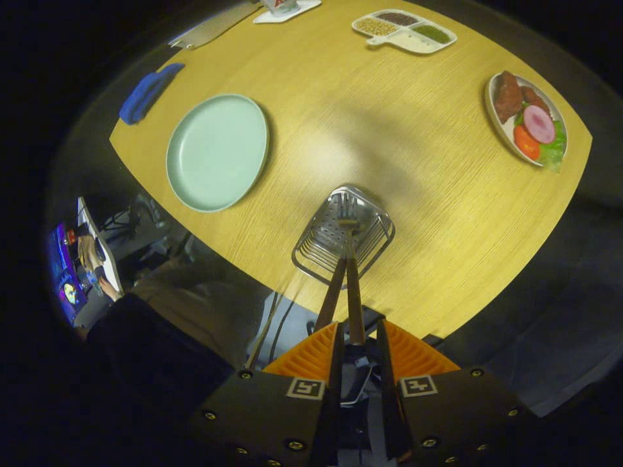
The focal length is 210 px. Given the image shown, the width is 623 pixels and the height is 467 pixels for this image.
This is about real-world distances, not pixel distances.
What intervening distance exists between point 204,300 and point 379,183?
0.592 meters

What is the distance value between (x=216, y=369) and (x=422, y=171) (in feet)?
2.100

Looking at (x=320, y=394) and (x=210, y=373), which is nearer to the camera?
(x=320, y=394)

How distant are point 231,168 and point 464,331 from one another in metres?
0.577

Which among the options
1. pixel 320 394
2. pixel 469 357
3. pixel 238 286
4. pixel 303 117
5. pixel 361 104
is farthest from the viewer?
pixel 238 286

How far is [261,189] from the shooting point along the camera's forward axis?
0.323 metres

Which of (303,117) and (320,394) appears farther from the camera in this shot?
(303,117)

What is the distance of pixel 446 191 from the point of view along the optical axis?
0.854ft

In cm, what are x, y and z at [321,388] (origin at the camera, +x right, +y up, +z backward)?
(0.0, -6.9, -6.2)

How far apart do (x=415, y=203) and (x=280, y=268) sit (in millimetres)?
251

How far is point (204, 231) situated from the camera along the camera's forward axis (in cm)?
37.6

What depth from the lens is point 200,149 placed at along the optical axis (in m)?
0.315

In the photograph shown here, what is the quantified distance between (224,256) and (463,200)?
42.7cm

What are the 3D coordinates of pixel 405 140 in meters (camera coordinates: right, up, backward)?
(0.124, 0.154, -0.252)

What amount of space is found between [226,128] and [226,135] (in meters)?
0.015

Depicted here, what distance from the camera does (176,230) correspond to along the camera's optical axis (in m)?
1.351

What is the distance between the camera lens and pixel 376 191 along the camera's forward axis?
28.7cm

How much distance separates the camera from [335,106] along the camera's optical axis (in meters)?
0.257

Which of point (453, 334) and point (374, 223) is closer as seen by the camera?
point (374, 223)

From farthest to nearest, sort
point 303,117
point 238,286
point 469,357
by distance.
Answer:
point 238,286
point 469,357
point 303,117

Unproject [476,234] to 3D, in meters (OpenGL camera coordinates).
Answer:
(0.260, 0.001, -0.267)

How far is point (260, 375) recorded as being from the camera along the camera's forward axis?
7.2 cm

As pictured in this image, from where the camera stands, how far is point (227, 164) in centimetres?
31.6
